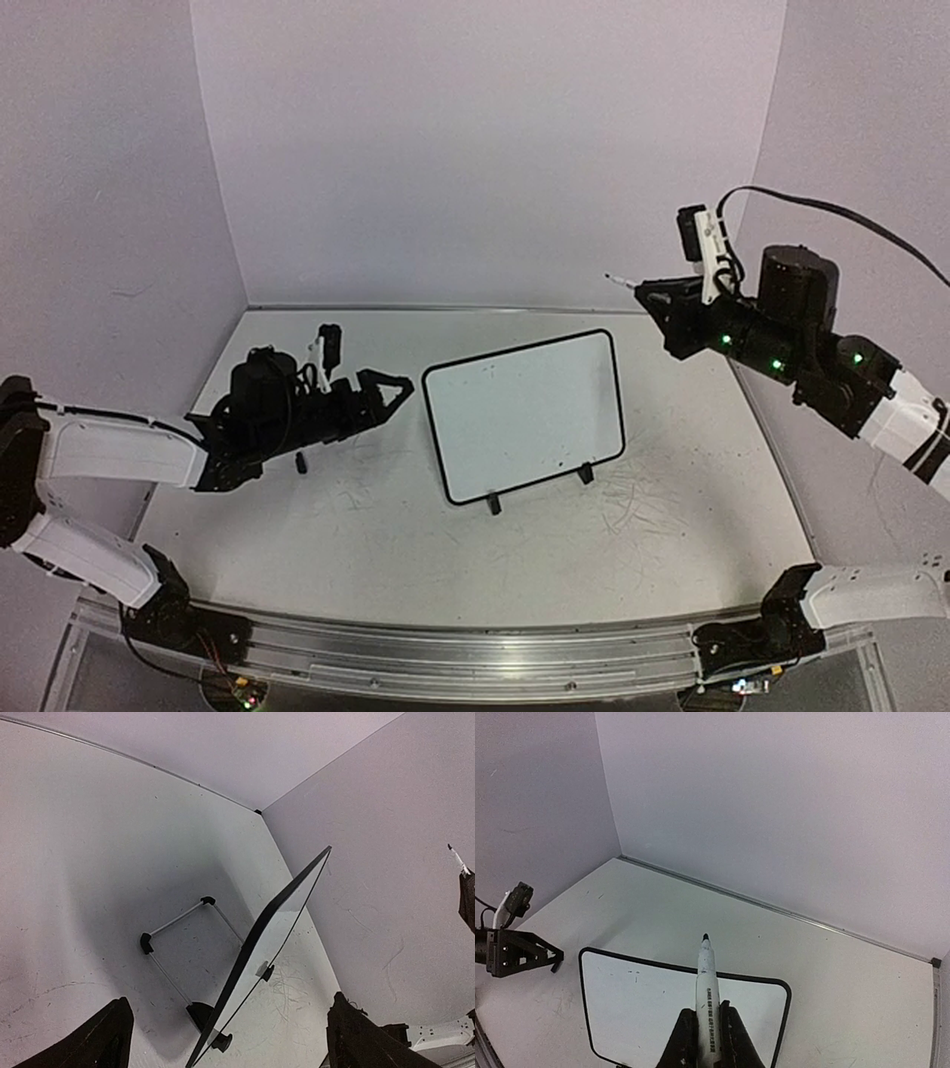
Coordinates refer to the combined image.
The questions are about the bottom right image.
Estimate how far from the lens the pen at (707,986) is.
Roughly 10 cm
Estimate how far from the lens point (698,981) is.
Roughly 11 cm
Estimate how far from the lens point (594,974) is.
Roughly 34 cm
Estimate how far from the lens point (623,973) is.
Roughly 32 cm
